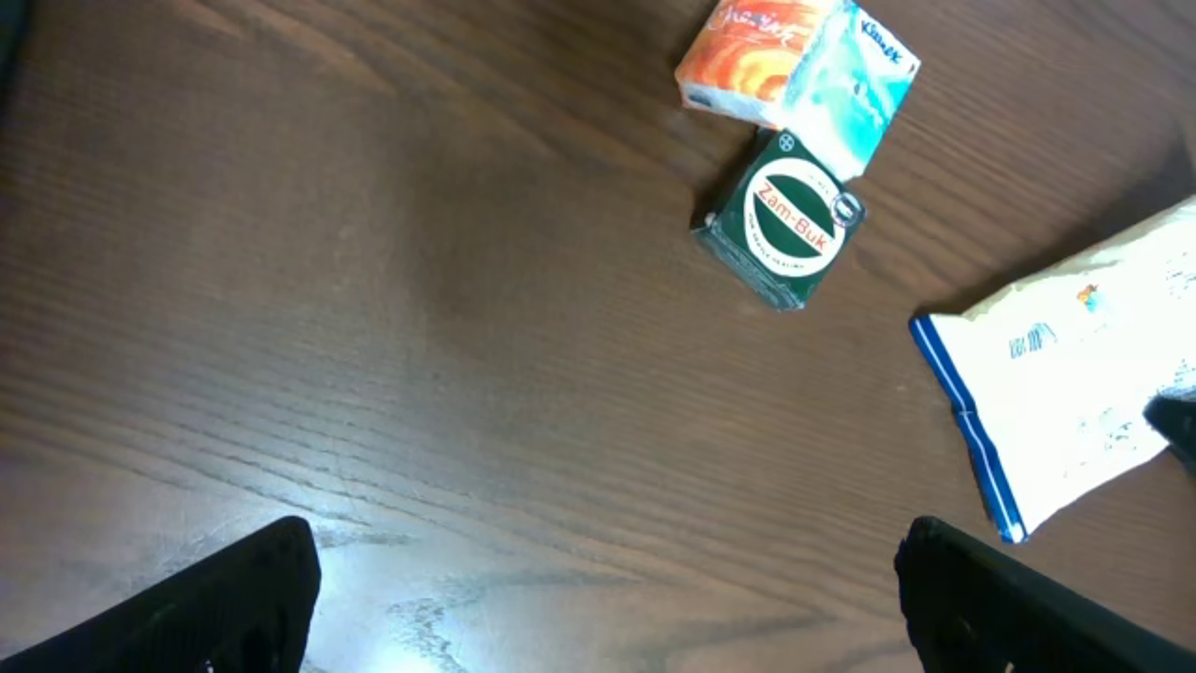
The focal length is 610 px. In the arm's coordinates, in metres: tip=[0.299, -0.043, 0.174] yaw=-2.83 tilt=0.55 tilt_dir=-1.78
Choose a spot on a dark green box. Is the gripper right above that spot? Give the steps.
Dark green box: pixel (782, 225)
Spot straight below the gripper: (479, 419)
Gap right in the image ≈ 0.137 m
Gap up in the image ≈ 0.092 m
Image right, in the arm's axes = (cos(yaw), sin(yaw)) = (cos(-2.83), sin(-2.83)) = (-0.952, -0.307)
Image up, in the arm's axes = (-sin(yaw), cos(yaw)) = (0.307, -0.952)
Move = gap right × image right + gap up × image up = 0.137 × (-0.952, -0.307) + 0.092 × (0.307, -0.952) = (-0.102, -0.130) m
Goal = tip + move = (0.299, -0.043) + (-0.102, -0.130) = (0.197, -0.173) m
Distance to move = √((-0.102)² + (-0.130)²) = 0.165 m
Lined up (within 0.02 m)? 0.165 ≥ 0.02, so no
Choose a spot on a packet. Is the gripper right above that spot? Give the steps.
Packet: pixel (1056, 357)
Spot straight below the gripper: (479, 419)
Gap right in the image ≈ 0.316 m
Gap up in the image ≈ 0.029 m
Image right, in the arm's axes = (cos(yaw), sin(yaw)) = (cos(-2.83), sin(-2.83)) = (-0.952, -0.307)
Image up, in the arm's axes = (-sin(yaw), cos(yaw)) = (0.307, -0.952)
Move = gap right × image right + gap up × image up = 0.316 × (-0.952, -0.307) + 0.029 × (0.307, -0.952) = (-0.292, -0.125) m
Goal = tip + move = (0.299, -0.043) + (-0.292, -0.125) = (0.007, -0.168) m
Distance to move = √((-0.292)² + (-0.125)²) = 0.318 m
Lined up (within 0.02 m)? 0.318 ≥ 0.02, so no
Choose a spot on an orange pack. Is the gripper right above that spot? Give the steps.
Orange pack: pixel (754, 40)
Spot straight below the gripper: (479, 419)
Gap right in the image ≈ 0.111 m
Gap up in the image ≈ 0.167 m
Image right, in the arm's axes = (cos(yaw), sin(yaw)) = (cos(-2.83), sin(-2.83)) = (-0.952, -0.307)
Image up, in the arm's axes = (-sin(yaw), cos(yaw)) = (0.307, -0.952)
Move = gap right × image right + gap up × image up = 0.111 × (-0.952, -0.307) + 0.167 × (0.307, -0.952) = (-0.054, -0.193) m
Goal = tip + move = (0.299, -0.043) + (-0.054, -0.193) = (0.245, -0.236) m
Distance to move = √((-0.054)² + (-0.193)²) = 0.200 m
Lined up (within 0.02 m)? 0.200 ≥ 0.02, so no
